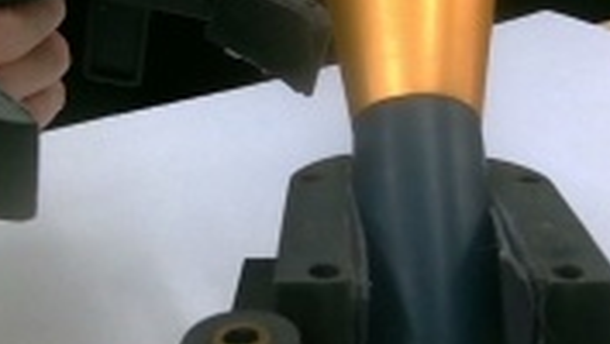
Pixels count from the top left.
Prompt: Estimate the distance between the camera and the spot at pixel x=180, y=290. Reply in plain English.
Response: Looks like 13.1 in.

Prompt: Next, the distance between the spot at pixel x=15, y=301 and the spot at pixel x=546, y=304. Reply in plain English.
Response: Best guess: 12.3 in.

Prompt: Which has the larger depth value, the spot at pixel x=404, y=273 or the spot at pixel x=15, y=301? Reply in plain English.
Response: The spot at pixel x=15, y=301 is the more distant one.

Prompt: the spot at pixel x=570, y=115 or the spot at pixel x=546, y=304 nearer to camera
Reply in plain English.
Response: The spot at pixel x=546, y=304, it seems.

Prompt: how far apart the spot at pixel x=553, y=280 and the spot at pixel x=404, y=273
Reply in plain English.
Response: Best guess: 0.6 in.

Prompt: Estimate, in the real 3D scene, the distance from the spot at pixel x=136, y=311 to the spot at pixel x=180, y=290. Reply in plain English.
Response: My estimate is 0.8 in.

